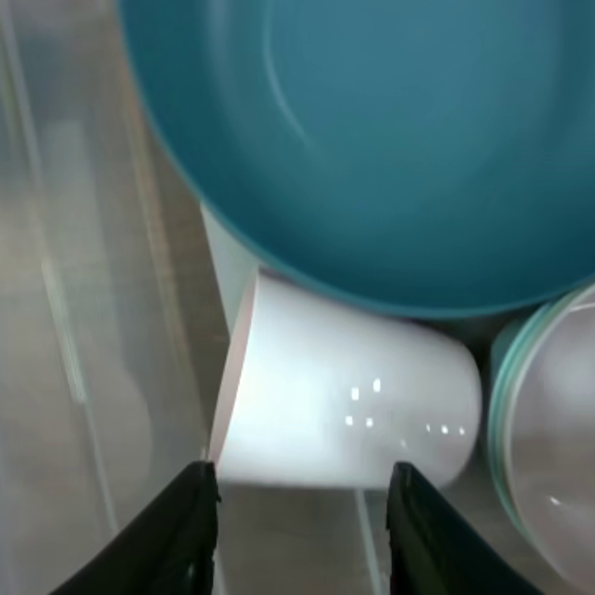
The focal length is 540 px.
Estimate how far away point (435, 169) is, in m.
0.22
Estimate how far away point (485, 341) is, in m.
0.22
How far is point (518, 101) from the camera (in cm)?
21.2
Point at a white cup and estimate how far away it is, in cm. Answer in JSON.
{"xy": [351, 395], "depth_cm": 16.5}
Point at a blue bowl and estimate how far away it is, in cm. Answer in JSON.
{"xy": [443, 149], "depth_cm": 21.7}
